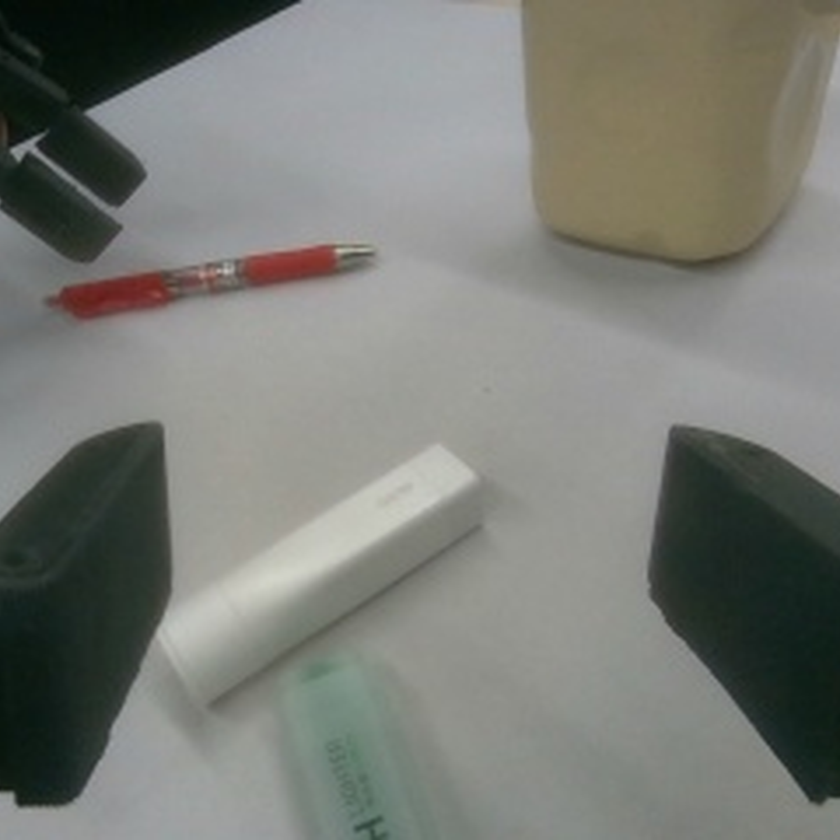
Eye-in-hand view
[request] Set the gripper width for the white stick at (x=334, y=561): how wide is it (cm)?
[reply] My estimate is 2.4 cm.
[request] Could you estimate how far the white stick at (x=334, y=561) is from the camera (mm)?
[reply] It's 186 mm away.
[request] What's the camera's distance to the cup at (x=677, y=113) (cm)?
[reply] 23.0 cm, roughly.
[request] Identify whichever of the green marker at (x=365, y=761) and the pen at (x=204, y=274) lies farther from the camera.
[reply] Probably the pen.
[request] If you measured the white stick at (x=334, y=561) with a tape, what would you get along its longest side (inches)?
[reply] It's about 3.5 in long.
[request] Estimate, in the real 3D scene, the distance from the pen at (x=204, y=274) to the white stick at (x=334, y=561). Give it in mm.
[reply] 178 mm
